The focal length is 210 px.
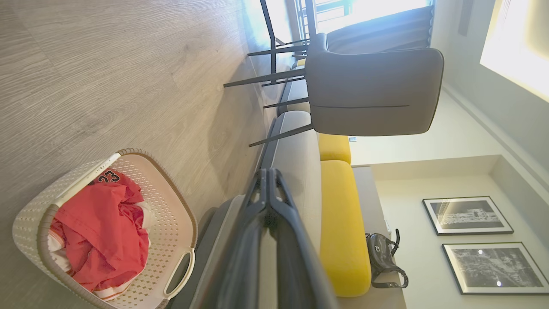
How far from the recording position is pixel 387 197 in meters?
2.537

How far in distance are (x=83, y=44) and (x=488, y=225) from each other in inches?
127.37

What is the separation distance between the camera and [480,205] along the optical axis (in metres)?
2.172

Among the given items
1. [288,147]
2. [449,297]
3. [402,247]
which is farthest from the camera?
[402,247]

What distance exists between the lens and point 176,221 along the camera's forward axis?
1.701ft

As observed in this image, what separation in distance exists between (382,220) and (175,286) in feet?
6.853

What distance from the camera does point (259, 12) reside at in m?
1.822

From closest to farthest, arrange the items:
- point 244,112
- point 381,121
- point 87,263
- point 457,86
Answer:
point 87,263 < point 381,121 < point 244,112 < point 457,86

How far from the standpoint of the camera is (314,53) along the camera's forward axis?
3.437 feet

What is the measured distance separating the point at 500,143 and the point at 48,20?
360.4cm

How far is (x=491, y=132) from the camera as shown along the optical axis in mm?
2393

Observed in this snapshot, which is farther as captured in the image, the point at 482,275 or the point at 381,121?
the point at 482,275

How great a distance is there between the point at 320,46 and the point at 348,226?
1.372m

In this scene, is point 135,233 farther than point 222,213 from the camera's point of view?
No

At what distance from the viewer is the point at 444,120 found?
9.122 feet

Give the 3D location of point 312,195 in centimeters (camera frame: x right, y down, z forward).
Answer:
(23.6, 29.3, 123.2)

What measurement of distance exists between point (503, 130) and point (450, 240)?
1535 mm

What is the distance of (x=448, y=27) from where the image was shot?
2946mm

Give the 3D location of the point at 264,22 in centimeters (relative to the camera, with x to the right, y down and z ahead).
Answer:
(-7.4, -113.8, 191.8)

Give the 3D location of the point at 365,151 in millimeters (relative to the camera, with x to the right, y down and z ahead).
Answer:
(1211, 65, 2721)

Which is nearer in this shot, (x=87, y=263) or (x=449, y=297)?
(x=87, y=263)

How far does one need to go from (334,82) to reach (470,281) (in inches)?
86.99

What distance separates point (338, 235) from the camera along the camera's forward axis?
64.91 inches
